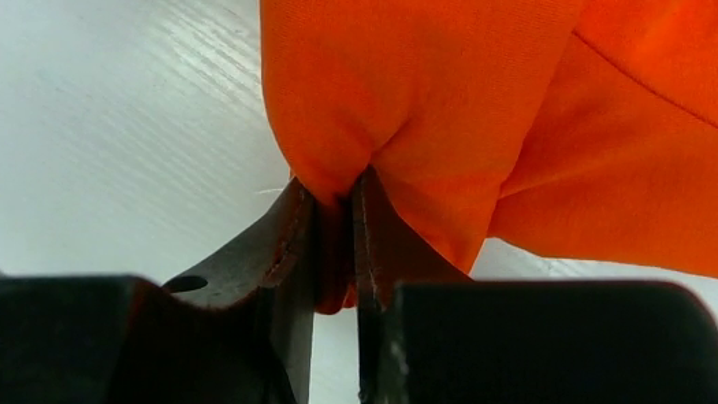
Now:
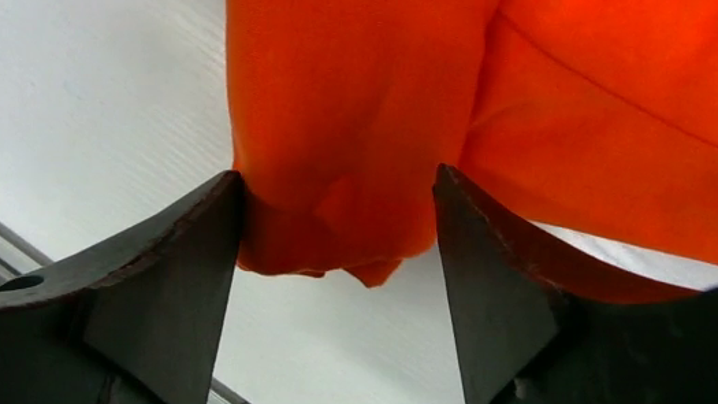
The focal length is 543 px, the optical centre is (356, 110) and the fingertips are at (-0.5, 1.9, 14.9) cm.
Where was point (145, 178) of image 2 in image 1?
[143, 186]
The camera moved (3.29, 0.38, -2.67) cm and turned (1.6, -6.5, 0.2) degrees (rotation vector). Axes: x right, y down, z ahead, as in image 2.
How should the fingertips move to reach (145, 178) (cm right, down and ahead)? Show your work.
Same point in image 1: (143, 186)
Lens distortion: small
With the camera's turn undone = (143, 186) rotated by (-1.6, 6.5, -0.2) degrees = (211, 199)
Parallax in x = 211 - 145 = 66 px
Pixels from centre = 211 - 356 = -145 px
Depth = (focal length * move right - pixels from centre * move ahead) / parallax = (543 * 3.29 - (-145) * (-2.67)) / 66 = (1786.47 - 387.15) / 66 = 1399.32 / 66 = 21.2 cm
Right of the camera = (x - centre x) * depth / focal length = (145 - 356) * 21.2 / 543 = -8.2 cm
Down from the camera = (y - centre y) * depth / focal length = (178 - 110) * 21.2 / 543 = 2.7 cm
From the fingertips = (right, down, depth) - fingertips = (-8.2, 2.7, 21.2) - (-0.5, 1.9, 14.9) = (-7.7, 0.8, 6.3) cm
Between the fingers? no
